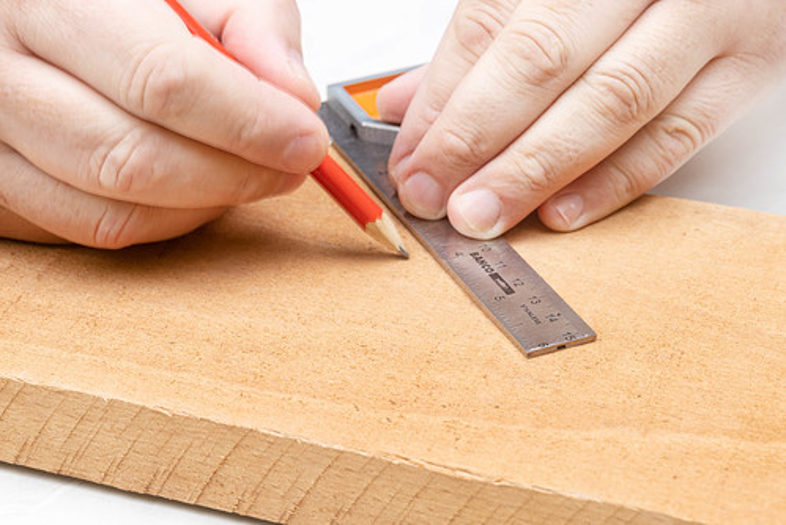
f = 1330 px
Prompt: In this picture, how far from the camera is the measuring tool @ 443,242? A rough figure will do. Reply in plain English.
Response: Along the camera's viewing axis, the measuring tool @ 443,242 is 19 inches out.

